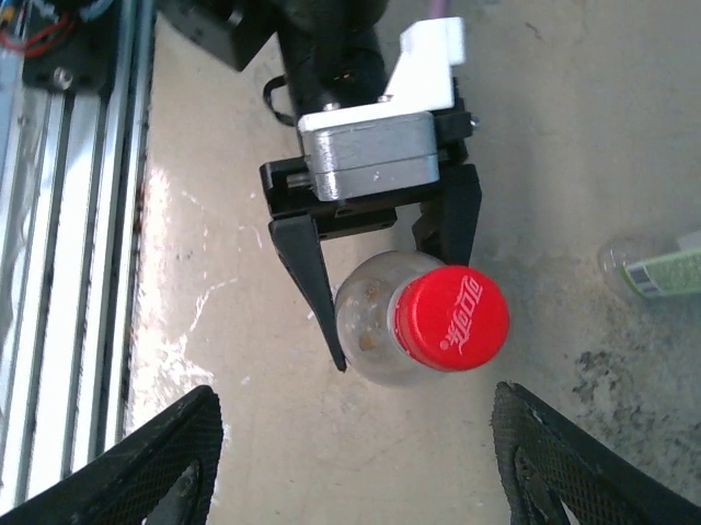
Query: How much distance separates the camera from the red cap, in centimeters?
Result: Around 11.6 centimeters.
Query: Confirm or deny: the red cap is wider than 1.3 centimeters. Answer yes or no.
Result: Yes.
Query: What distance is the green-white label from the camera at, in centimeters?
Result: Around 31.4 centimeters.
